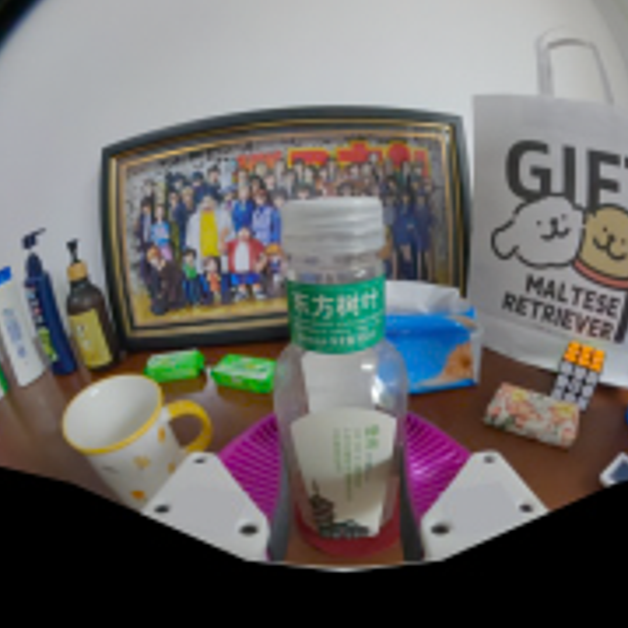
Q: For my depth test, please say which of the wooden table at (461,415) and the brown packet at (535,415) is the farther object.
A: the wooden table
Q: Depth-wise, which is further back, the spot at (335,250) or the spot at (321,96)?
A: the spot at (321,96)
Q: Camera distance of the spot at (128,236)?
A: 41.1 cm
